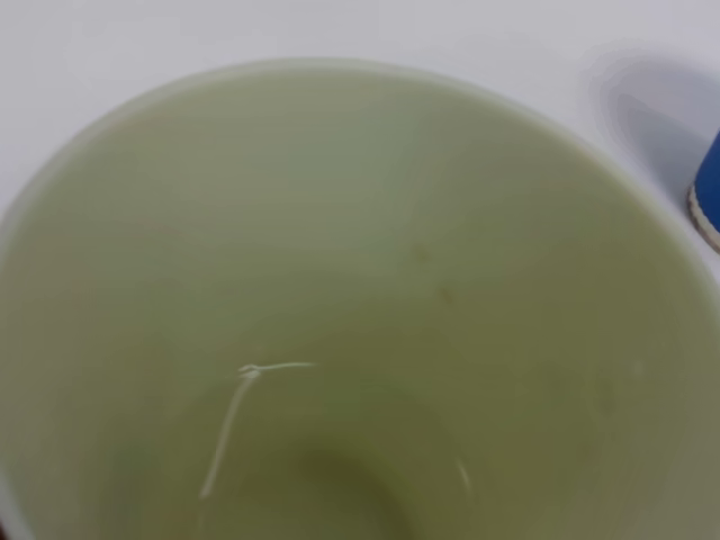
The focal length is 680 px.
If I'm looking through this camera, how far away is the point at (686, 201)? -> ~23.2 centimeters
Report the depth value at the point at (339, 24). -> ~26.6 centimeters
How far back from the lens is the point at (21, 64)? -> ~21.6 centimeters
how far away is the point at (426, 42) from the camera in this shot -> ~26.9 centimeters
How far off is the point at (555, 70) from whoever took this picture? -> ~27.5 centimeters
